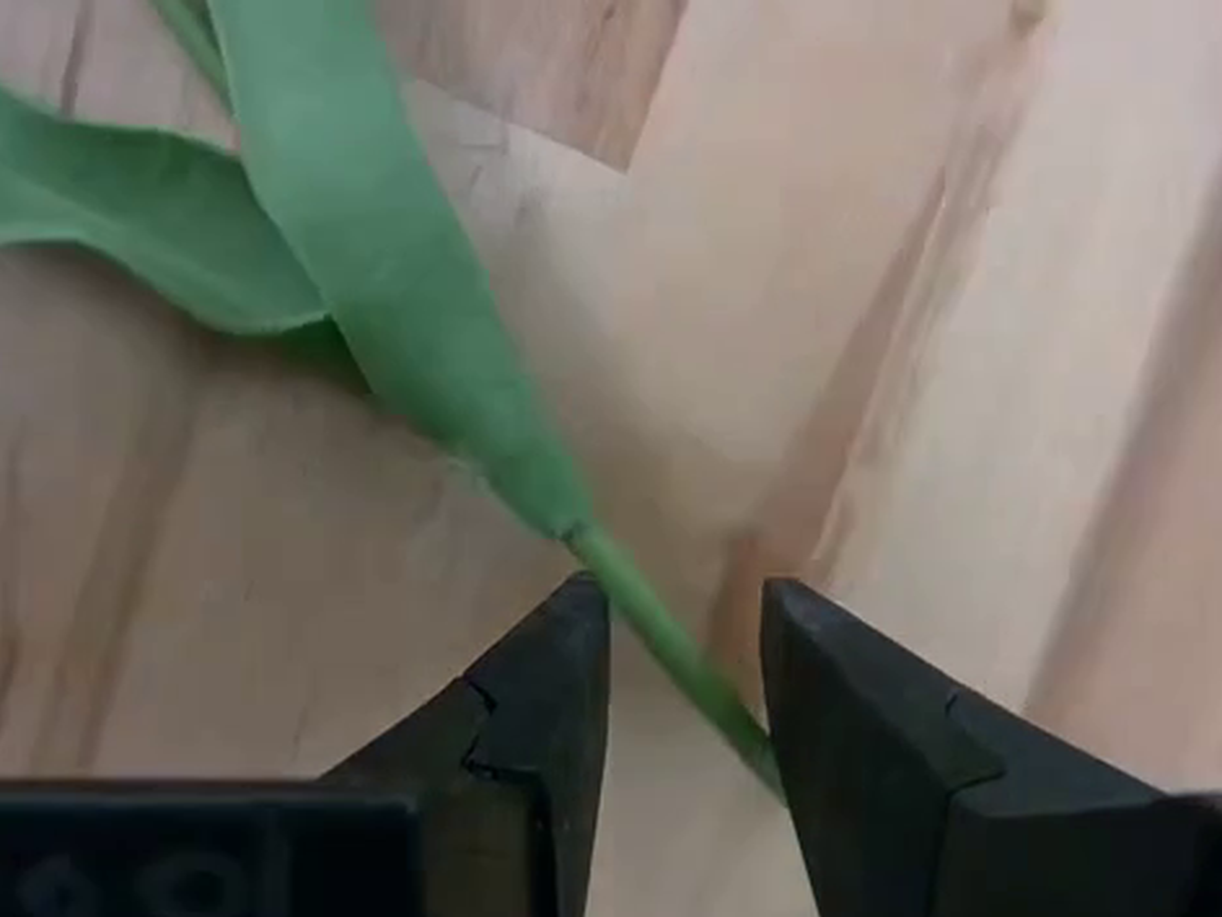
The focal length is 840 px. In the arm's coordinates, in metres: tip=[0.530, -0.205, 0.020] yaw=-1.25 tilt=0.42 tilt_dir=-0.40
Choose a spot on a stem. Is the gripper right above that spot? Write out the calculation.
Stem: at (599, 553)
Spot straight below the gripper: (684, 612)
Error right in the picture ≈ -0.012 m
Error up in the picture ≈ 0.009 m
Picture right, in the arm's axes = (cos(yaw), sin(yaw)) = (cos(-1.25), sin(-1.25)) = (0.315, -0.949)
Picture up, in the arm's axes = (-sin(yaw), cos(yaw)) = (0.949, 0.315)
Move = error right · picture right + error up · picture up = -0.012 · (0.315, -0.949) + 0.009 · (0.949, 0.315) = (0.005, 0.014) m
Target = tip + move = (0.530, -0.205) + (0.005, 0.014) = (0.535, -0.191) m
Length of the move = √(0.005² + 0.014²) = 0.015 m
Lined up (within 0.02 m)? 0.015 < 0.02, so yes
